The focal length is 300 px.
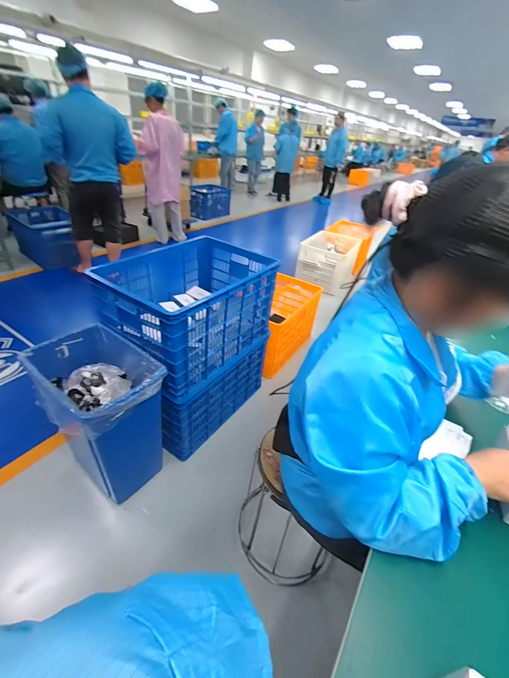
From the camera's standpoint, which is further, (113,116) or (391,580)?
(113,116)

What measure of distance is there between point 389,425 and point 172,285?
1279mm

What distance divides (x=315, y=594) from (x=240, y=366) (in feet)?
2.934

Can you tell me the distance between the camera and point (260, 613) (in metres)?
1.006

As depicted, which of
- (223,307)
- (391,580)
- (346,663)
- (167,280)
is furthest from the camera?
(167,280)

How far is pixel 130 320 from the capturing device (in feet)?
3.694

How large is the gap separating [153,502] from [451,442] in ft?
3.719

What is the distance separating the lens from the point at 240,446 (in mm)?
1510

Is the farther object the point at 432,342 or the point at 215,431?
the point at 215,431

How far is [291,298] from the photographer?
2.251 metres

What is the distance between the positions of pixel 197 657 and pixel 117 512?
4.017 ft

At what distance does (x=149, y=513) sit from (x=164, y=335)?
77.2 cm

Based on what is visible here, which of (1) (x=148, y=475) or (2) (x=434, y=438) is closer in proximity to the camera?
(2) (x=434, y=438)

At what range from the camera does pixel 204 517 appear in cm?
134.3

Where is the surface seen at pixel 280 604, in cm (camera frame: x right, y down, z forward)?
(8.7, 88.1, 101.1)

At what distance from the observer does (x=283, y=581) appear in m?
1.033

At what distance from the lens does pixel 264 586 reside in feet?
3.438

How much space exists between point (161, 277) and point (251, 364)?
611 millimetres

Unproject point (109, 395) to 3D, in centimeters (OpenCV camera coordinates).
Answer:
(-49.2, 19.0, 103.4)

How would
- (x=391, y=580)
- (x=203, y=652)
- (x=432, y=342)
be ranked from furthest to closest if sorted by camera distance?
(x=432, y=342) → (x=391, y=580) → (x=203, y=652)

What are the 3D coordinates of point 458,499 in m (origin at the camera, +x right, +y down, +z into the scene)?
(0.322, 0.253, 0.481)

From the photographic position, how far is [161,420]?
1158mm

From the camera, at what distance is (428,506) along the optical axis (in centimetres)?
47.1
